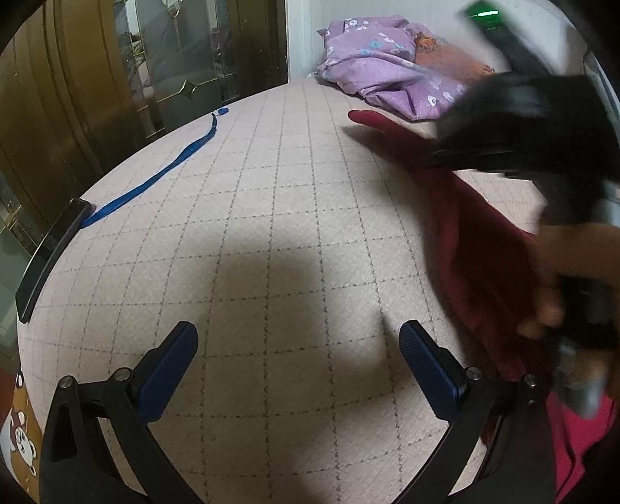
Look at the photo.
Prompt: Quick one: depth of the spot at pixel (x=396, y=227)? A rough figure will do.
Response: about 18 cm

Prompt: What depth would a depth sensor at the camera report for the spot at pixel (x=195, y=313)? A rough figure will do.
Response: about 13 cm

Prompt: When you look at this photo, can you tell me which of the two, the spot at pixel (x=260, y=394) or the spot at pixel (x=348, y=91), is positioned farther away from the camera that took it?
Response: the spot at pixel (x=348, y=91)

